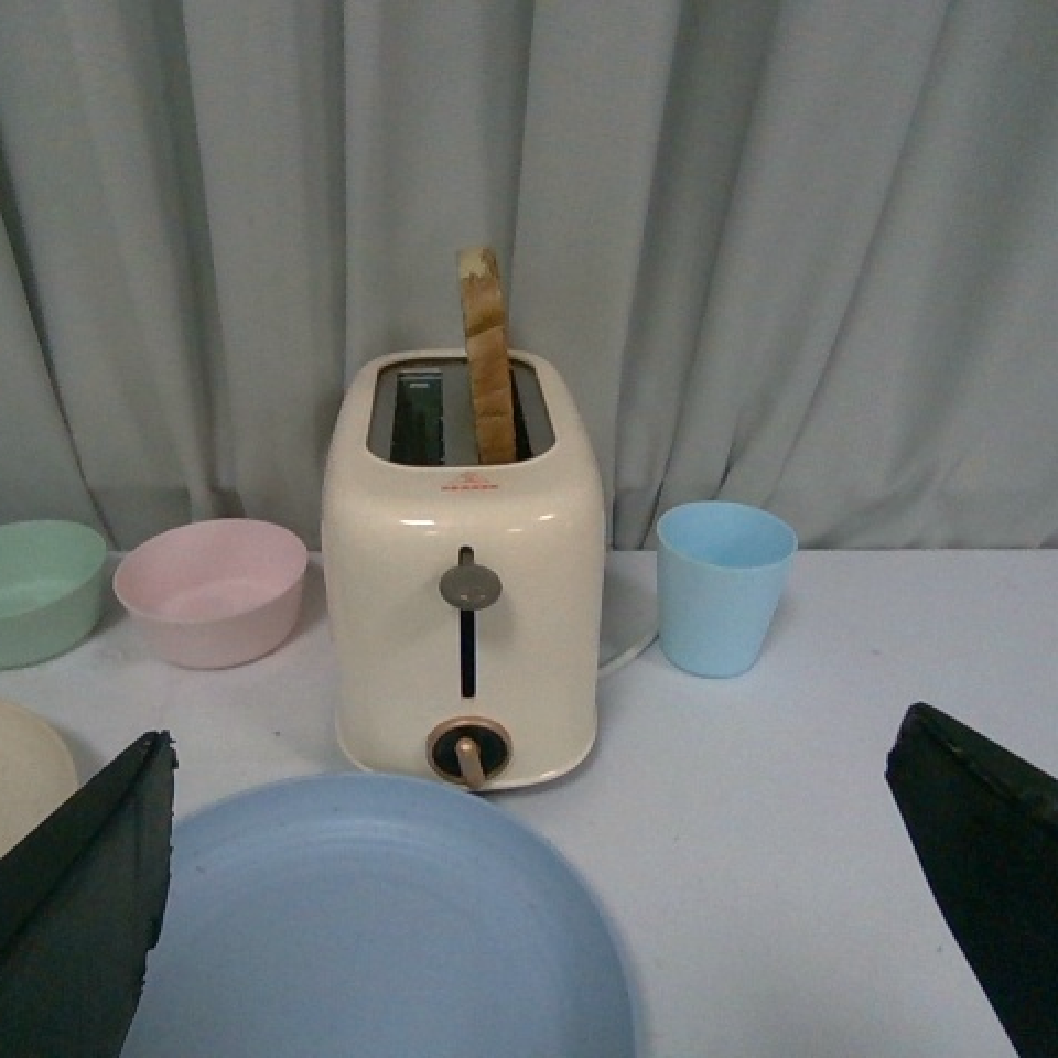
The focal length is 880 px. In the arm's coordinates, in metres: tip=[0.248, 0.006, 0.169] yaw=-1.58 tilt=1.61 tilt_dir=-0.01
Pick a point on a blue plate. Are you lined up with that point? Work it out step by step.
Blue plate: pixel (384, 929)
Going straight down, the gripper lands: below the image
Offset right in the image ≈ -0.034 m
Offset up in the image ≈ 0.170 m
Image right, in the arm's axes = (cos(yaw), sin(yaw)) = (cos(-1.58), sin(-1.58)) = (-0.009, -1.000)
Image up, in the arm's axes = (-sin(yaw), cos(yaw)) = (1.000, -0.009)
Move = offset right × image right + offset up × image up = -0.034 × (-0.009, -1.000) + 0.170 × (1.000, -0.009) = (0.170, 0.032) m
Target = tip + move = (0.248, 0.006) + (0.170, 0.032) = (0.418, 0.038) m
Length of the move = √(0.170² + 0.032²) = 0.173 m
Lined up (within 0.02 m)? 0.173 ≥ 0.02, so no
